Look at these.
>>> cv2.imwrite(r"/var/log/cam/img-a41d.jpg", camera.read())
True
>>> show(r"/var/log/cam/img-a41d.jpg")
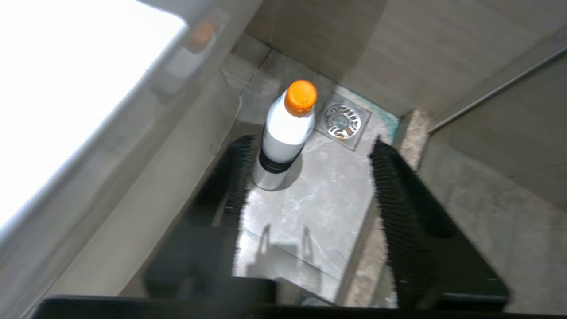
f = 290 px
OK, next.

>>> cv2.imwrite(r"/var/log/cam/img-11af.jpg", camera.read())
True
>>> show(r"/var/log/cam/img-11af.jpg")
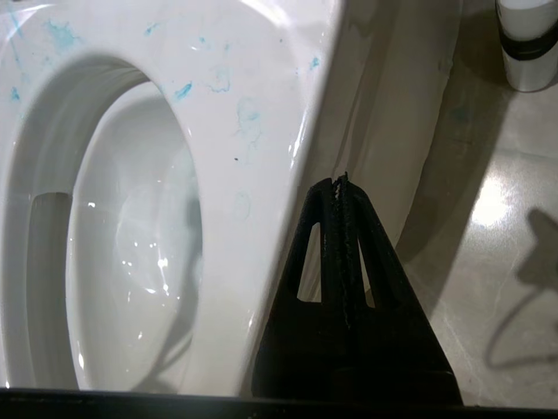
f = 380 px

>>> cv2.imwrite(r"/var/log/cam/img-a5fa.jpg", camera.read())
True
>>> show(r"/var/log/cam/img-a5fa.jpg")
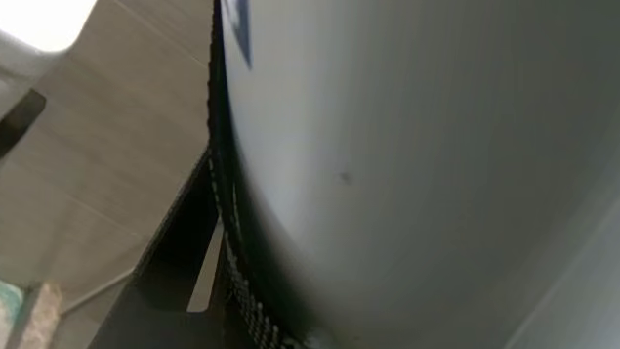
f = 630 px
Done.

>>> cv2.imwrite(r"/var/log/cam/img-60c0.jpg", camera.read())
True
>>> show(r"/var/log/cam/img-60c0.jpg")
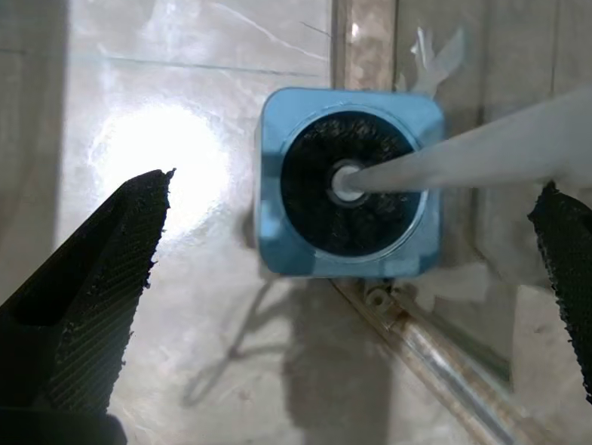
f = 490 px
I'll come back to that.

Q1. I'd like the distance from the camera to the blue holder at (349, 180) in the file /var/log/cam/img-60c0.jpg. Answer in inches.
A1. about 10.1 inches

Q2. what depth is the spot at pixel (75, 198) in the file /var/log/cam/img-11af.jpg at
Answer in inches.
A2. about 17.6 inches

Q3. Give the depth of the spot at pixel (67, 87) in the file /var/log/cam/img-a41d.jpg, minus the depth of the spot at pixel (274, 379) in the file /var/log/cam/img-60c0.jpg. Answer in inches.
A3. -13.5 inches

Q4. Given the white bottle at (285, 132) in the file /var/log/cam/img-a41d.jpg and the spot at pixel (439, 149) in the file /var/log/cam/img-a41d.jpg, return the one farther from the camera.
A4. the spot at pixel (439, 149) in the file /var/log/cam/img-a41d.jpg

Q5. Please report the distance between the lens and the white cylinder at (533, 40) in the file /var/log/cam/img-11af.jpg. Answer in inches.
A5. about 13.1 inches

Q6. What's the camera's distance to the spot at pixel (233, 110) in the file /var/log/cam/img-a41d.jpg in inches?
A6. about 22.5 inches

